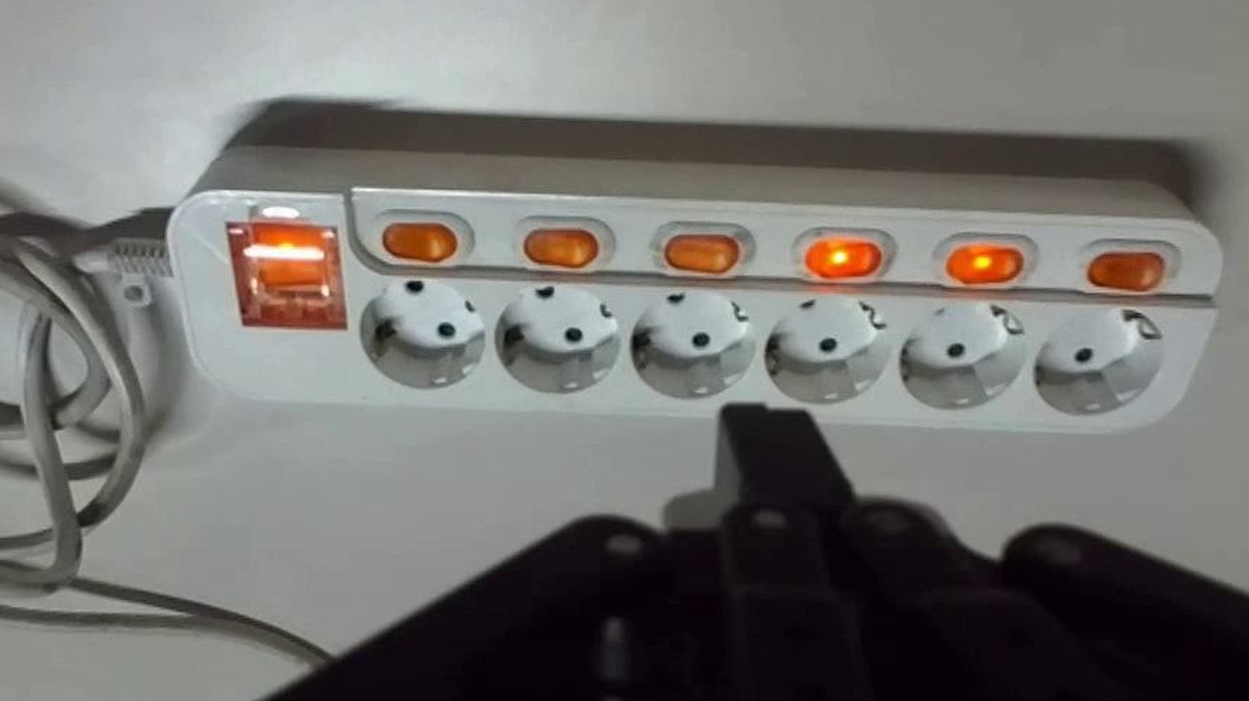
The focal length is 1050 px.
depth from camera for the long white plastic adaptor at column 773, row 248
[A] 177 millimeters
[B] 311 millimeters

[B]

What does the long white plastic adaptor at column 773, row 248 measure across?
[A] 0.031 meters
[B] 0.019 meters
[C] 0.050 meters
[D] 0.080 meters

[D]

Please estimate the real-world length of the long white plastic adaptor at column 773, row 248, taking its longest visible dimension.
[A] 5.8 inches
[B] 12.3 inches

[B]

